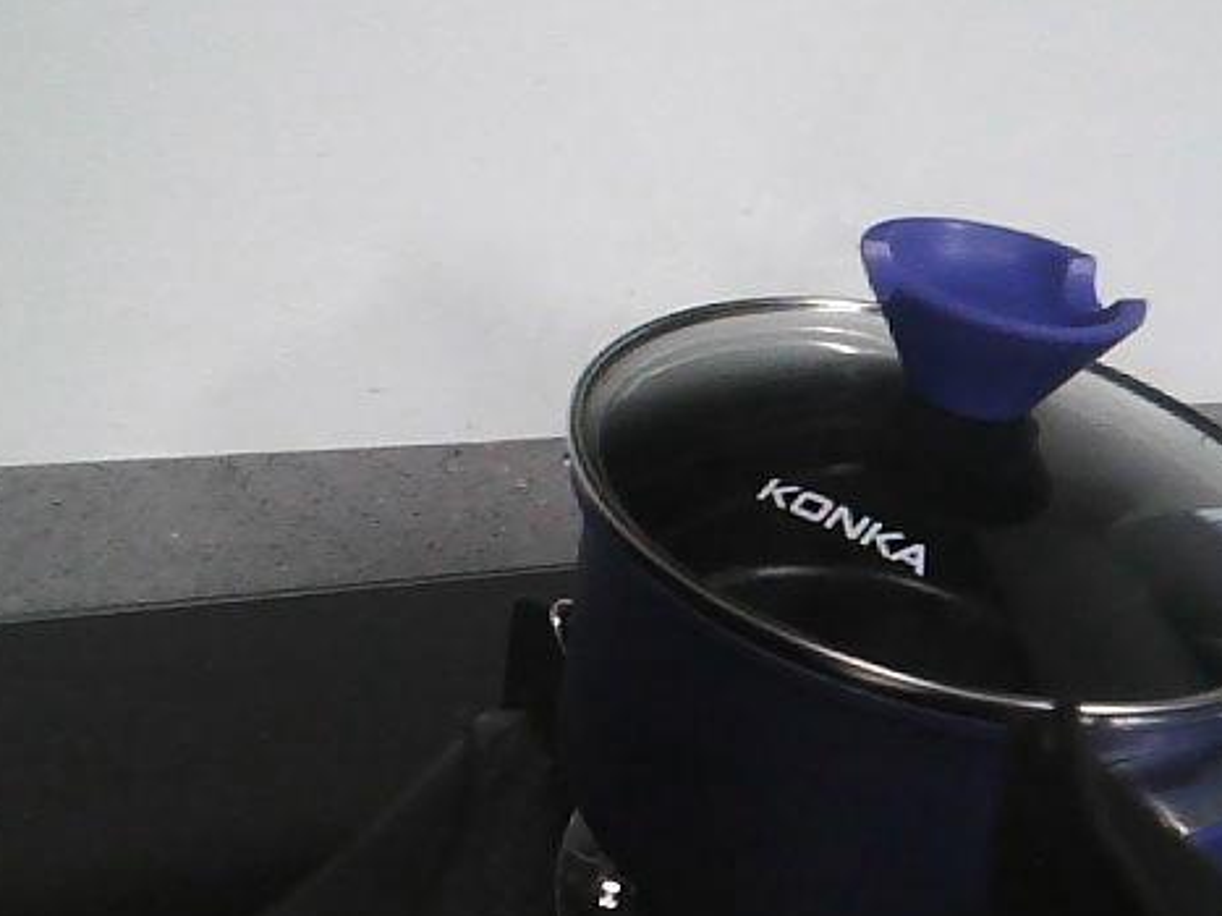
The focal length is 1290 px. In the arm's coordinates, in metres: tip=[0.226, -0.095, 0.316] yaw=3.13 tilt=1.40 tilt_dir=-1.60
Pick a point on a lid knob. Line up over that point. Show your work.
Lid knob: at (1029, 336)
Spot straight below the gripper: below the picture
Error right in the picture ≈ 0.048 m
Error up in the picture ≈ 0.131 m
Picture right, in the arm's axes = (cos(yaw), sin(yaw)) = (cos(3.13), sin(3.13)) = (-1.000, 0.012)
Picture up, in the arm's axes = (-sin(yaw), cos(yaw)) = (-0.012, -1.000)
Move = error right × picture right + error up × picture up = 0.048 × (-1.000, 0.012) + 0.131 × (-0.012, -1.000) = (-0.050, -0.130) m
Goal = tip + move = (0.226, -0.095) + (-0.050, -0.130) = (0.176, -0.225) m
Length of the move = √((-0.050)² + (-0.130)²) = 0.139 m
Lined up before the move (within 0.02 m)? 0.139 ≥ 0.02, so no
